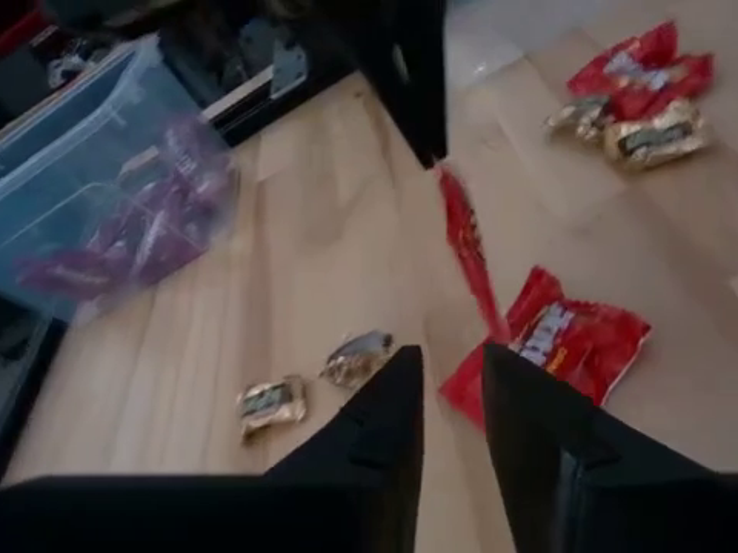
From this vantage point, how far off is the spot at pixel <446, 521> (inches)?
8.3 in
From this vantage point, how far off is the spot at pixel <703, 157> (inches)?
9.9 in
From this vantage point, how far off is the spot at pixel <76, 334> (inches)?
20.6 in
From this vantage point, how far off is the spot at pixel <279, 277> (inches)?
15.4 in
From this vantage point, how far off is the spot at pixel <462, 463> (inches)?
8.8 in
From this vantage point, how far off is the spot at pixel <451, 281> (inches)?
11.6 in
